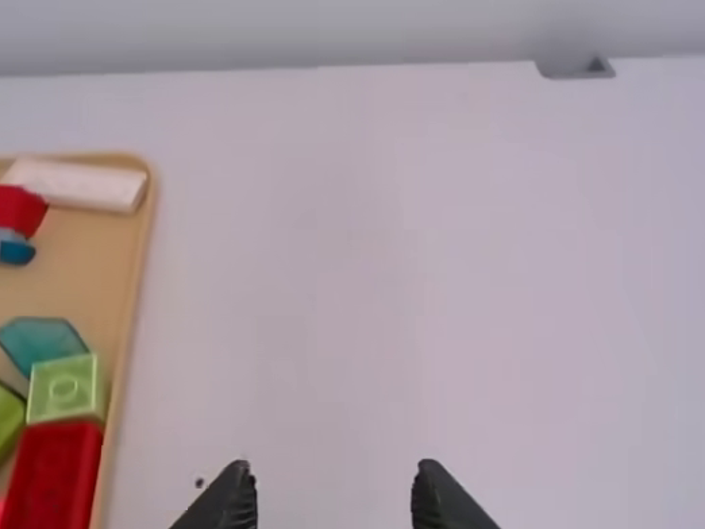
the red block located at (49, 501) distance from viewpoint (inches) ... 8.9
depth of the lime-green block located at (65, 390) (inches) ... 10.1
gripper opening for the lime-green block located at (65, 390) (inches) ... 1.4
